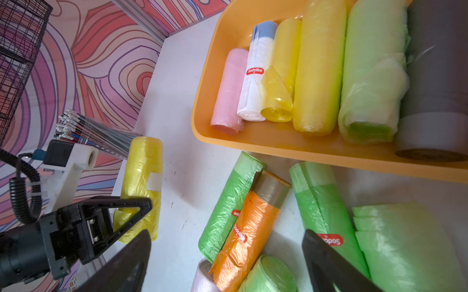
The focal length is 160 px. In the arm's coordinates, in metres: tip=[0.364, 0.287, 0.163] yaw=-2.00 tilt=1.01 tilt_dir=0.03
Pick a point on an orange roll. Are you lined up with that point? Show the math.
Orange roll: at (239, 253)
Spot straight below the gripper: (295, 229)
Offset right in the image ≈ -0.063 m
Offset up in the image ≈ -0.026 m
Image right, in the arm's axes = (cos(yaw), sin(yaw)) = (cos(-2.00), sin(-2.00)) = (-0.416, -0.909)
Image up, in the arm's axes = (-sin(yaw), cos(yaw)) = (0.909, -0.416)
Move = offset right × image right + offset up × image up = -0.063 × (-0.416, -0.909) + (-0.026) × (0.909, -0.416) = (0.003, 0.068) m
Goal = tip + move = (0.364, 0.287) + (0.003, 0.068) = (0.367, 0.355) m
Distance to move = √(0.003² + 0.068²) = 0.068 m
Lined up (within 0.02 m)? 0.068 ≥ 0.02, so no
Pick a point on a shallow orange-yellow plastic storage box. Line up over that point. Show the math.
Shallow orange-yellow plastic storage box: at (270, 138)
Spot straight below the gripper: (295, 229)
Offset right in the image ≈ -0.016 m
Offset up in the image ≈ 0.120 m
Image right, in the arm's axes = (cos(yaw), sin(yaw)) = (cos(-2.00), sin(-2.00)) = (-0.416, -0.909)
Image up, in the arm's axes = (-sin(yaw), cos(yaw)) = (0.909, -0.416)
Move = offset right × image right + offset up × image up = -0.016 × (-0.416, -0.909) + 0.120 × (0.909, -0.416) = (0.116, -0.035) m
Goal = tip + move = (0.364, 0.287) + (0.116, -0.035) = (0.480, 0.252) m
Distance to move = √(0.116² + (-0.035)²) = 0.121 m
Already lined up (within 0.02 m)? 0.121 ≥ 0.02, so no
